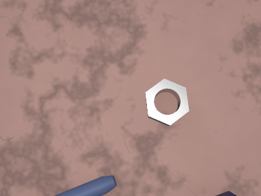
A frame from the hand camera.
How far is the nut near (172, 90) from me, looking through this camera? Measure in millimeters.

174 mm.

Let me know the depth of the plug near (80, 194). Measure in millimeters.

168 mm.

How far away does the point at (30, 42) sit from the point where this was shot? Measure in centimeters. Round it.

20 cm.

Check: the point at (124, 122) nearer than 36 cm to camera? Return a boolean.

True

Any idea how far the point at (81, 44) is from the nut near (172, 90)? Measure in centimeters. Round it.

7 cm.

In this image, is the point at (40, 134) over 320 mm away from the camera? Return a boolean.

False

